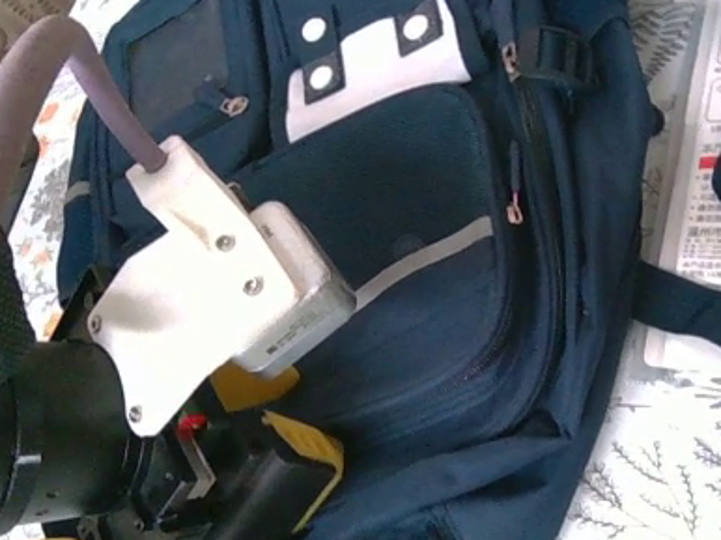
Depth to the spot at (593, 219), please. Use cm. 27.9 cm from the camera.
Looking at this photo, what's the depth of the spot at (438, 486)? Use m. Approximately 0.261 m.
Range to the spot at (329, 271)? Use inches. The depth is 8.5 in.
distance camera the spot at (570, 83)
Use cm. Its depth is about 29.9 cm.
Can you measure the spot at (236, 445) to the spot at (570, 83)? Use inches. Roughly 7.7 in in a straight line.
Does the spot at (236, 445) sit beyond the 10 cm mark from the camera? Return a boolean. true
